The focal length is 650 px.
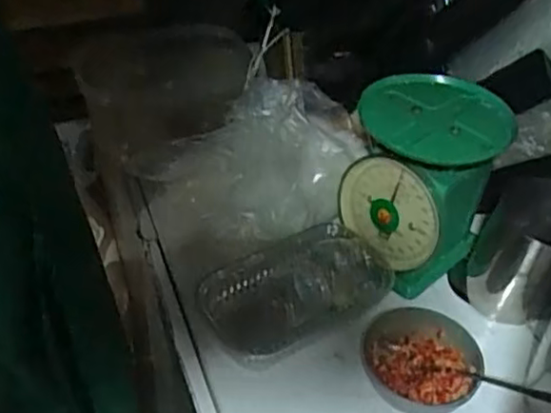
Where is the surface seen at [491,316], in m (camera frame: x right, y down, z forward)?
(0.251, 0.128, 0.762)

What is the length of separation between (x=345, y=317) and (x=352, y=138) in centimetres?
33.3

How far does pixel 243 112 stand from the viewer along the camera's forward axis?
855 mm

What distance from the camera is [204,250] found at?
82.5 centimetres

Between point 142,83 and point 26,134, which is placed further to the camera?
point 142,83

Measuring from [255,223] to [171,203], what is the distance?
137mm

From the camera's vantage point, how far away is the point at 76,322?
0.873 m

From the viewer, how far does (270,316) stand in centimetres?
70.2

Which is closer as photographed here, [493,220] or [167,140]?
[493,220]

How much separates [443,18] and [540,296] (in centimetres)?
42.2

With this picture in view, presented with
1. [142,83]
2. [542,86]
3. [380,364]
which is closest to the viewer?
[380,364]

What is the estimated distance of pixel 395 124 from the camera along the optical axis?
697mm

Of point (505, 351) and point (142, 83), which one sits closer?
point (505, 351)

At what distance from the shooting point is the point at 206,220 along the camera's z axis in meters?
0.814

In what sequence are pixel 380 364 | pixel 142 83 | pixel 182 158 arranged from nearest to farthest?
pixel 380 364 → pixel 182 158 → pixel 142 83

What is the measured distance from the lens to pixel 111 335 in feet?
2.929

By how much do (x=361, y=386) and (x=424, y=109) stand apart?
30.6 cm

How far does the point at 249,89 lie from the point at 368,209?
230 mm

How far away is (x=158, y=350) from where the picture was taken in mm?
1247

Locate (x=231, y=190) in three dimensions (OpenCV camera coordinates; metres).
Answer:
(-0.055, -0.020, 0.816)

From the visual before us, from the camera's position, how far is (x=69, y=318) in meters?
0.870

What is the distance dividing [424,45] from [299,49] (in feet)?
0.647

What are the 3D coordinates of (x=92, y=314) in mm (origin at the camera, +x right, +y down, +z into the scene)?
(-246, 145, 876)
